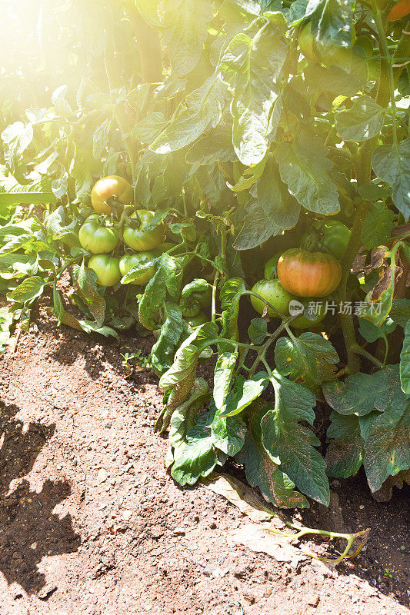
Query: Looking at this picture, how long is the green leaf at x=255, y=88?
A. 0.147m B. 0.252m
Result: A. 0.147m
Query: Estimate the true distance between the green leaf at x=255, y=88 and the green tomato at x=271, y=297.
A. 0.628m B. 1.335m C. 0.139m D. 0.295m
Result: D. 0.295m
Query: How long would the ripe red tomato at x=308, y=273 be if I held it up to a ruler?
A. 0.173m B. 0.081m
Result: B. 0.081m
Query: From the camera, how far is the unripe tomato cluster at x=111, y=237?
A. 0.995m B. 0.571m
Result: A. 0.995m
